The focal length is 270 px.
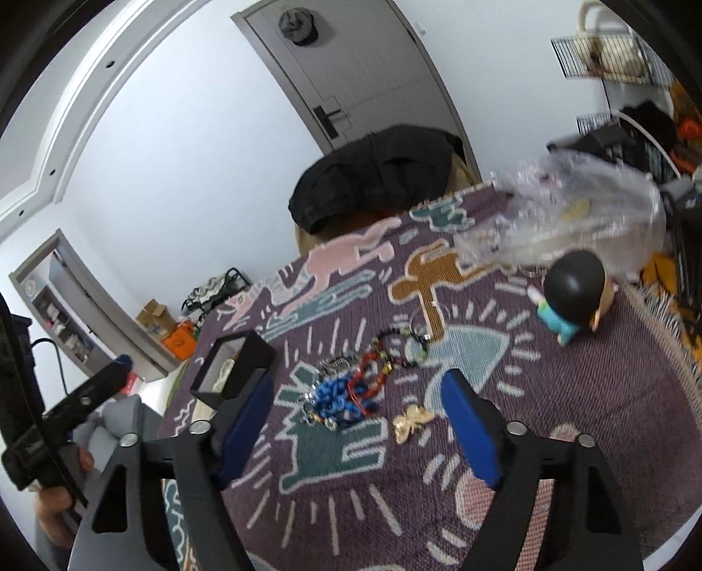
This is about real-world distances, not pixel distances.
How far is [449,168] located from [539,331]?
0.49 meters

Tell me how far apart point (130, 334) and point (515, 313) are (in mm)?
3180

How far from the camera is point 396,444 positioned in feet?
0.72

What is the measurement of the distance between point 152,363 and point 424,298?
318.2 cm

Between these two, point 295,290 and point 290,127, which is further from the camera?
point 290,127

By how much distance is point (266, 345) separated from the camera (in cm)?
40.0

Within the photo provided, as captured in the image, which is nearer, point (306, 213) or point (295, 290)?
point (295, 290)

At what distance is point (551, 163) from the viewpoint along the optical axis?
253 millimetres

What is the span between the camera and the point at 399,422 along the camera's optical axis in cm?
23.2

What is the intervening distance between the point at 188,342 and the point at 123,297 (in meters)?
0.92

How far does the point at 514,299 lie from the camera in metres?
0.26

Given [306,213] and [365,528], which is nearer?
[365,528]

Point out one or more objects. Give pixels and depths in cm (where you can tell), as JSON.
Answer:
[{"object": "gold butterfly brooch", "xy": [410, 422], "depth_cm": 22.7}, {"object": "crumpled clear plastic bag", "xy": [570, 220]}, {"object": "dark bead bracelet", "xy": [401, 345]}]

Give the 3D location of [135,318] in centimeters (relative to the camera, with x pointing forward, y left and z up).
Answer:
(212.6, 228.1, -16.8)

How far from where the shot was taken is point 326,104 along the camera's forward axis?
1284mm

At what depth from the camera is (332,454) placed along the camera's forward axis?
0.789 ft

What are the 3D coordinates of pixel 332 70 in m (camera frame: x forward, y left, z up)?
(1.142, 0.134, 1.356)

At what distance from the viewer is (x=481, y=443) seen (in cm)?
6.9
